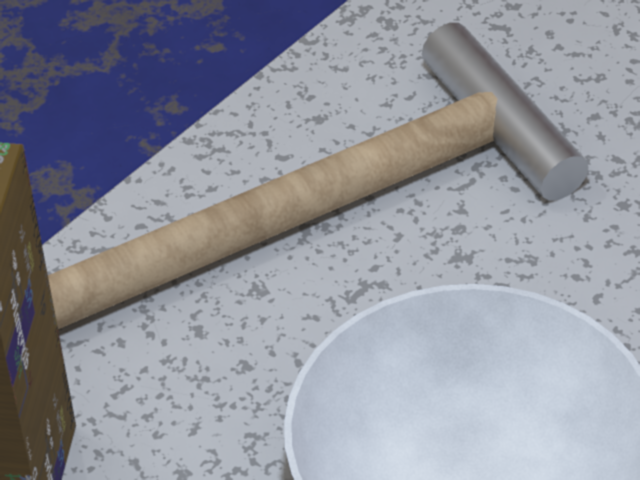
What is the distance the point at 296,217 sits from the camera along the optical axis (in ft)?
3.598

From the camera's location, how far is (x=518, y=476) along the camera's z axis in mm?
1003

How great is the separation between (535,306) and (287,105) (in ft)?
0.679

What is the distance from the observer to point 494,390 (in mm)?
1030

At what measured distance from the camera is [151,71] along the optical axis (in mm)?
2289

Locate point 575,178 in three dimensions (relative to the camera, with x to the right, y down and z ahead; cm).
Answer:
(12.1, -2.9, 111.3)

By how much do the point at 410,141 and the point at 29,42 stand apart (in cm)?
126.5

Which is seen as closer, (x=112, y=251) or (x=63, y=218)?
(x=112, y=251)

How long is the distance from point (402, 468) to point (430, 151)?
17.8cm

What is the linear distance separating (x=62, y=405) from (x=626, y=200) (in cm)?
29.3

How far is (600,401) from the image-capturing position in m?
1.007

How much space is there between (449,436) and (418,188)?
0.506 ft

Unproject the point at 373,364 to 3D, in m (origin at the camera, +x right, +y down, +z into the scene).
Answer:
(0.023, 0.054, 1.024)

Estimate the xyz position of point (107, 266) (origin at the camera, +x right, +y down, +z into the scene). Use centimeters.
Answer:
(-9.7, 1.2, 106.6)

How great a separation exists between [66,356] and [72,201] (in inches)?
44.08

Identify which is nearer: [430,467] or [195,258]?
[430,467]

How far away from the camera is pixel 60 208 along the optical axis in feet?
7.114

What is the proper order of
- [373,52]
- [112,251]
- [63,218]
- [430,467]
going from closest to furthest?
[430,467], [112,251], [373,52], [63,218]

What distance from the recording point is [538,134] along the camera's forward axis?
1110 mm

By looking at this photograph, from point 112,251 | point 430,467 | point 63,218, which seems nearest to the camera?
point 430,467

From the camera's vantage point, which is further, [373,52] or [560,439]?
[373,52]

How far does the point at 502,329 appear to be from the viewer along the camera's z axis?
1.030 metres

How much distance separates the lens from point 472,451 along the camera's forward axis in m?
1.013
